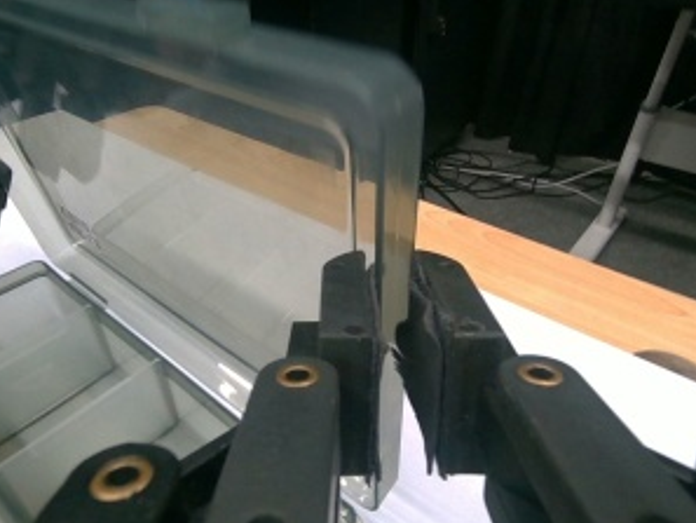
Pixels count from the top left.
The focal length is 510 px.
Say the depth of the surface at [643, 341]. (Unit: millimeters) About 296 mm from the camera.
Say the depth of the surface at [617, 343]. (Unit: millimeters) About 294 mm from the camera.
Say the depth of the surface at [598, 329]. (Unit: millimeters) About 303 mm from the camera.
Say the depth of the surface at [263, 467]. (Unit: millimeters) About 53 mm from the camera.
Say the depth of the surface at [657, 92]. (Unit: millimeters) About 1272 mm from the camera.
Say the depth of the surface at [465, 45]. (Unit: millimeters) About 1647 mm from the camera.
